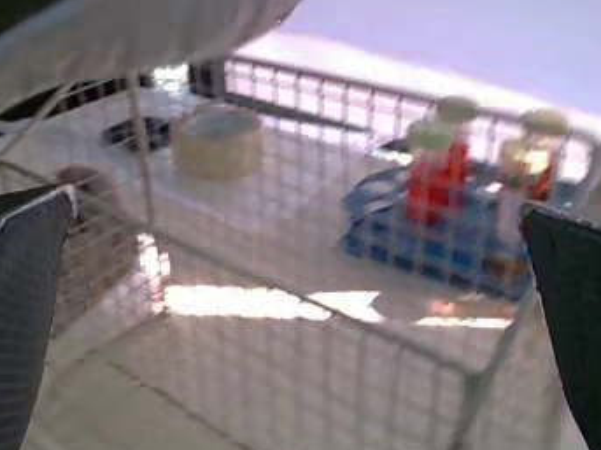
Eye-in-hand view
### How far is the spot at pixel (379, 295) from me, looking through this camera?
About 20.8 inches from the camera.

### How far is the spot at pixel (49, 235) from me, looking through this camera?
About 3.7 inches from the camera.

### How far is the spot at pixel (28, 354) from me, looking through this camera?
About 3.4 inches from the camera.

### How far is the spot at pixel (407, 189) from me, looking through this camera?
About 21.1 inches from the camera.

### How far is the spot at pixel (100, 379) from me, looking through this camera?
About 17.8 inches from the camera.

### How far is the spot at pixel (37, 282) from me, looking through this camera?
About 3.5 inches from the camera.

